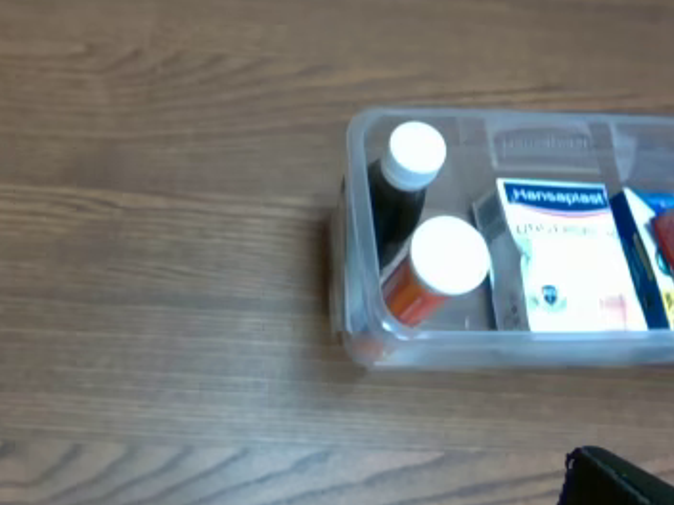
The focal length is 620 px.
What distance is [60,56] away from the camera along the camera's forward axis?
0.427 meters

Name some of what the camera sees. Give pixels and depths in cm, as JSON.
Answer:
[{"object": "blue box", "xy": [644, 257], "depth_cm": 42.5}, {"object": "bottles", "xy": [449, 257], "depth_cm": 26.9}, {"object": "container", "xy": [606, 129], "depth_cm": 37.8}, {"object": "Hansaplast box", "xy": [550, 251], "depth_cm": 39.5}]

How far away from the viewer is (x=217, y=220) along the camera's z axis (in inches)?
15.89

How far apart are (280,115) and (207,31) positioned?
0.302 ft

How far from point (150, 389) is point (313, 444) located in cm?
10.0

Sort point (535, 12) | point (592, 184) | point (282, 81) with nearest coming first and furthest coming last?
1. point (592, 184)
2. point (282, 81)
3. point (535, 12)

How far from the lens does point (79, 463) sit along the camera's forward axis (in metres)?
0.327

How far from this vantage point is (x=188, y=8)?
1.540 feet

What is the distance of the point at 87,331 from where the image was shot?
0.356 metres

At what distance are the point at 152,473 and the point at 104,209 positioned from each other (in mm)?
167

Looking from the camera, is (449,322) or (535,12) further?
(535,12)

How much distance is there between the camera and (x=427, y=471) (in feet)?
1.218

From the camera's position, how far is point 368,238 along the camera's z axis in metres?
0.311

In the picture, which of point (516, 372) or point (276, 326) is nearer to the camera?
point (276, 326)

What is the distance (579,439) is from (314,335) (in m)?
0.174

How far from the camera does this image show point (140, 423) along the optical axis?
0.343 meters

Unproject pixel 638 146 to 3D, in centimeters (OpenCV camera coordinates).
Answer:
(18.1, -6.5, 40.0)

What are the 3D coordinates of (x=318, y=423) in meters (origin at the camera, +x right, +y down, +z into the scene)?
(-0.012, 0.101, 0.367)
